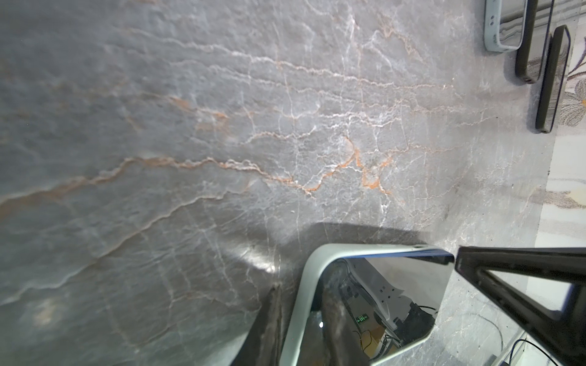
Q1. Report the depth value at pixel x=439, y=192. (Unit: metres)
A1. 0.179 metres.

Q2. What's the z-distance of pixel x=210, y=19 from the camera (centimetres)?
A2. 7.1 centimetres.

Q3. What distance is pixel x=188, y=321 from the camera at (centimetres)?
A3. 7.9 centimetres.

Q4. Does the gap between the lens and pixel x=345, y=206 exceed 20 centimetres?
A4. No.

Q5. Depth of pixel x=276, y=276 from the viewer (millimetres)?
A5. 98 millimetres.

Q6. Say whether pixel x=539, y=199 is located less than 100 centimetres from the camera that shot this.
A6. Yes.

